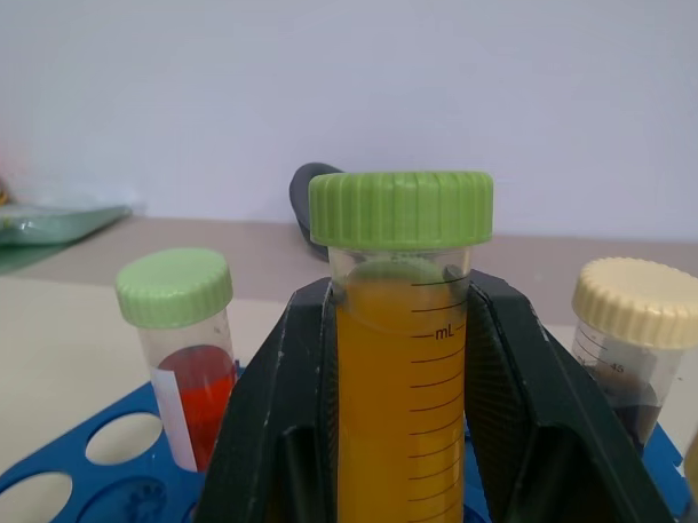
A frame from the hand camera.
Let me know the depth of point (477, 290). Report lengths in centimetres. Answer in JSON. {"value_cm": 8.3}
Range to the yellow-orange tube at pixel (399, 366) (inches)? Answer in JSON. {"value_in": 3.1}
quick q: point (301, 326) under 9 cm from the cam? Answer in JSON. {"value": true}
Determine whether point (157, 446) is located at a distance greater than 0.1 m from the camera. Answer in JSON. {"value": true}
